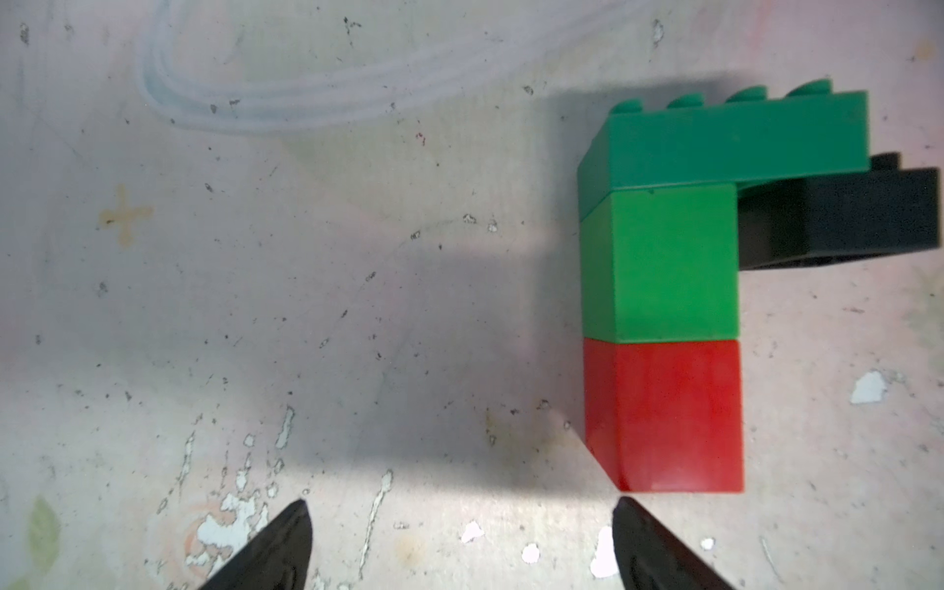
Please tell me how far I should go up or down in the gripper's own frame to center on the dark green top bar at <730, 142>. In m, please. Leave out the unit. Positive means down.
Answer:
-0.087
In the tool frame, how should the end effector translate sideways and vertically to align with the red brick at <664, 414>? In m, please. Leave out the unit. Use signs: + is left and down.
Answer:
[-0.055, -0.026]
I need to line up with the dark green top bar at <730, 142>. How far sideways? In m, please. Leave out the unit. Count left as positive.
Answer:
-0.070
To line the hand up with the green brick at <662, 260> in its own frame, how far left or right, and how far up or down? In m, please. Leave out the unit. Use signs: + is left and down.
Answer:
[-0.054, -0.060]
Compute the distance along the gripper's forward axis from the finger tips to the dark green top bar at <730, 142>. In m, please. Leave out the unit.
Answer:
0.034
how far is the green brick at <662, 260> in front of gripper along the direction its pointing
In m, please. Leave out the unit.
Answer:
0.023
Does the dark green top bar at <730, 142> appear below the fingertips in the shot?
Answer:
no
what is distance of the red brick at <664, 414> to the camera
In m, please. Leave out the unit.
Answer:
0.089
